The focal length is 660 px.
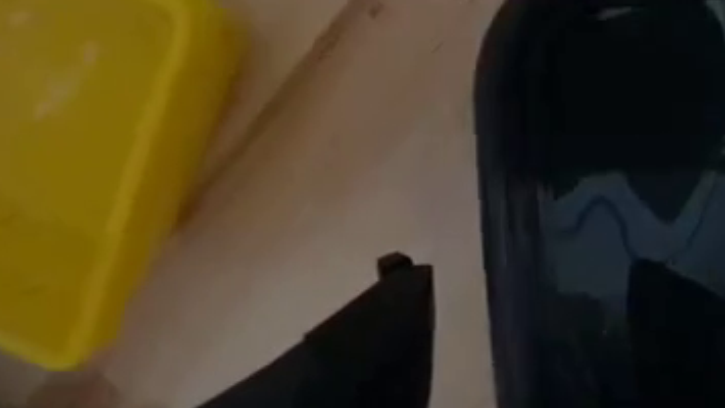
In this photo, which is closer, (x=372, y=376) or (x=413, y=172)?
(x=372, y=376)

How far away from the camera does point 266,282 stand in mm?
272

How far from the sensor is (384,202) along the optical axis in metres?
0.253

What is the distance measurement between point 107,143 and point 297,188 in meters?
0.072

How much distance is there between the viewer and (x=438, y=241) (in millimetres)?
252

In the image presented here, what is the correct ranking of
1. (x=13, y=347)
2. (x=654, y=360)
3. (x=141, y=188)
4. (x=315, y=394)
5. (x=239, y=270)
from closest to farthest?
1. (x=315, y=394)
2. (x=654, y=360)
3. (x=141, y=188)
4. (x=13, y=347)
5. (x=239, y=270)

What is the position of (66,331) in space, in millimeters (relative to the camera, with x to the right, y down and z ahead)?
(-92, 40, 230)

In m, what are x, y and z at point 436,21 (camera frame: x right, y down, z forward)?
(0.026, -0.064, 0.230)

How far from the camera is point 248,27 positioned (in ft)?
0.806

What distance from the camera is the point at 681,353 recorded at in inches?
3.13

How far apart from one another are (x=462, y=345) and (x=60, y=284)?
0.145 metres

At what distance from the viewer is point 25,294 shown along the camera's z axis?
240 millimetres

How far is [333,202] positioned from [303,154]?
22 mm

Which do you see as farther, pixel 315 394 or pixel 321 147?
pixel 321 147

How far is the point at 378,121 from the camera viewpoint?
24.4 centimetres

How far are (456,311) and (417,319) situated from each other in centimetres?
17.4

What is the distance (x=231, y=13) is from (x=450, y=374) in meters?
0.160

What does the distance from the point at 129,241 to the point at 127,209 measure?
0.017m

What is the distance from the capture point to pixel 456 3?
22.6 cm

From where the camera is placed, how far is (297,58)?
0.244 m

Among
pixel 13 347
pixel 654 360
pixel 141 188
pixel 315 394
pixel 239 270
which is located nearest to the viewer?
pixel 315 394

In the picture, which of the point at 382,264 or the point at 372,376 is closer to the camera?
the point at 372,376

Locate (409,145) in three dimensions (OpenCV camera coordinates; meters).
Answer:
(0.018, -0.021, 0.244)
